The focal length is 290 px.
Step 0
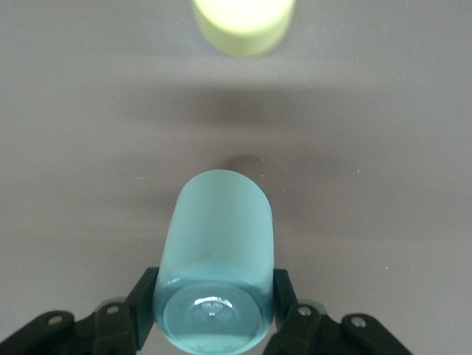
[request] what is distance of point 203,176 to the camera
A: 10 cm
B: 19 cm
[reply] B
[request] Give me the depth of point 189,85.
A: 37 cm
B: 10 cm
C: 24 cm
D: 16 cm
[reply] C
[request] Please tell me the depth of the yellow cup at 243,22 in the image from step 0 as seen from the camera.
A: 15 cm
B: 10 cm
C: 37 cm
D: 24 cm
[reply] A
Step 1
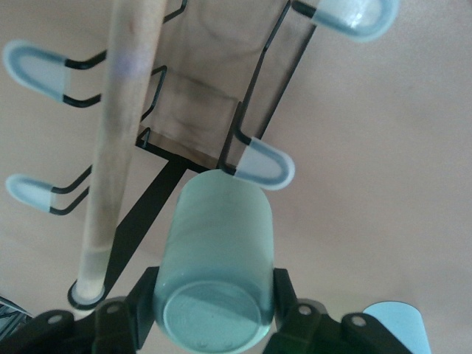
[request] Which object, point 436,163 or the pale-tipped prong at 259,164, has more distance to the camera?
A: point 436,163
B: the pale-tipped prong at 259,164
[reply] A
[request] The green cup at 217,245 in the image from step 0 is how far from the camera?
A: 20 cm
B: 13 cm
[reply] B
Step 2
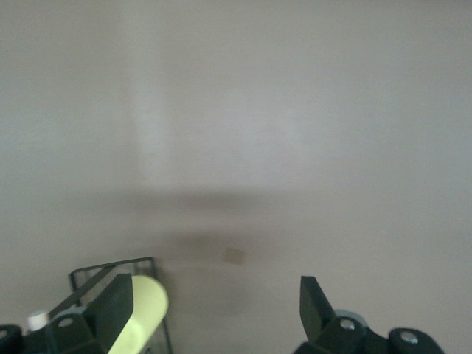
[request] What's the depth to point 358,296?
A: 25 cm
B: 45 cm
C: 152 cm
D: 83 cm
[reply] B
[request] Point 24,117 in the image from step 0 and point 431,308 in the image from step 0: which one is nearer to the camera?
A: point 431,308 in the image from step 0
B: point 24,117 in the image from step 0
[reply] B
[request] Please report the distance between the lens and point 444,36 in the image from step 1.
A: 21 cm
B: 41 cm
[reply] A
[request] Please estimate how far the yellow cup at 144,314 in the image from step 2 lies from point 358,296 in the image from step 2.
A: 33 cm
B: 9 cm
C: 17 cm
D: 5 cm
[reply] A
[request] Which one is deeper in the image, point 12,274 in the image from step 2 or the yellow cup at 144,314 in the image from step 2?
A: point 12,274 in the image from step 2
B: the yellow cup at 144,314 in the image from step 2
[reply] A
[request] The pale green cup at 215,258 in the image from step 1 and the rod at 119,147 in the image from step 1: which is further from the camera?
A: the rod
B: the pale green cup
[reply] B
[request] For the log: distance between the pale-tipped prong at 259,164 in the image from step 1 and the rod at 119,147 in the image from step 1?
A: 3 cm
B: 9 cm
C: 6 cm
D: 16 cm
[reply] C
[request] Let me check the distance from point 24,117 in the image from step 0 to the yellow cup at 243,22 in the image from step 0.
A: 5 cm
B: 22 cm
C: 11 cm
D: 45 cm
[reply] B
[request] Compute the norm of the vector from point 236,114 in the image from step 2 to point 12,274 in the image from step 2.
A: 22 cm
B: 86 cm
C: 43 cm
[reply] C
